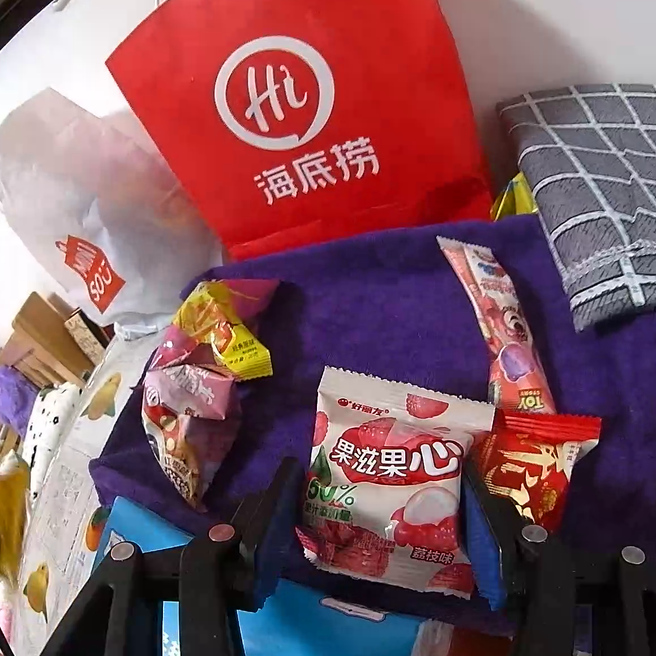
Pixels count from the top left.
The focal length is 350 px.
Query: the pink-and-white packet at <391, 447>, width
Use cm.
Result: Just about 4.7 centimetres.
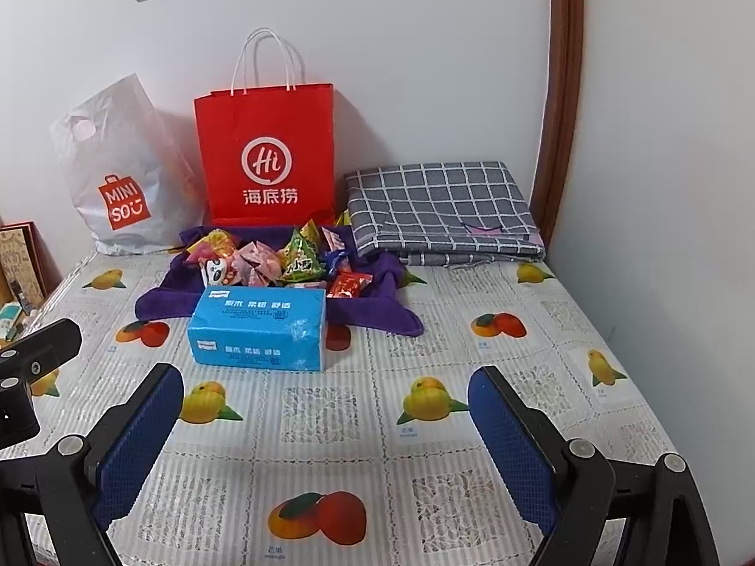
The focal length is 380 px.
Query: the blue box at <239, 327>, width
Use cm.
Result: Just about 9.6 centimetres.
